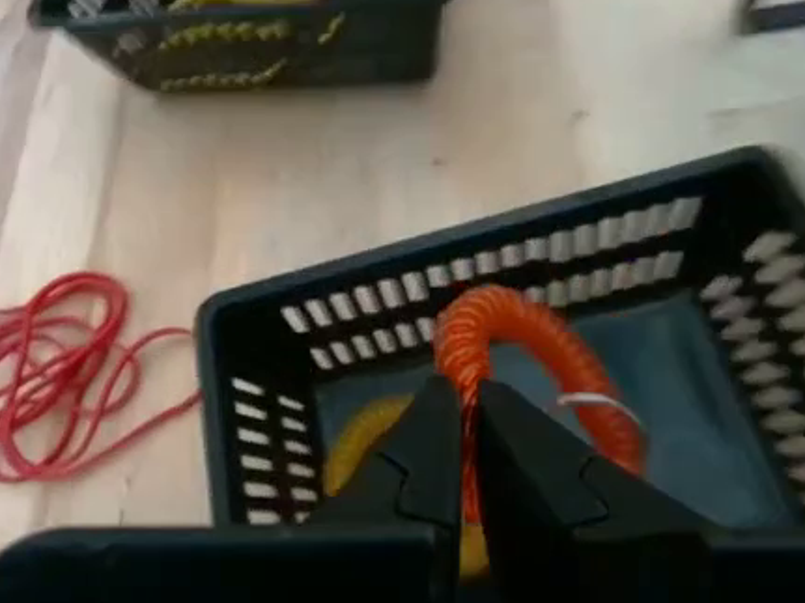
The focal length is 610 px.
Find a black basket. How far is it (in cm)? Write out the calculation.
Position in the image: (348, 40)
Edges: (36, 25), (437, 25)
Size in the image = 437 − 36 = 401 px
True size ≈ 14.2 cm
Depth = focal length × true size ÷ size in the image = 610 × 14.2 ÷ 401 = 21.6 cm
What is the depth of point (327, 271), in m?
0.157
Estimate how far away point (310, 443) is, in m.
0.185
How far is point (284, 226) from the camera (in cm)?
22.7
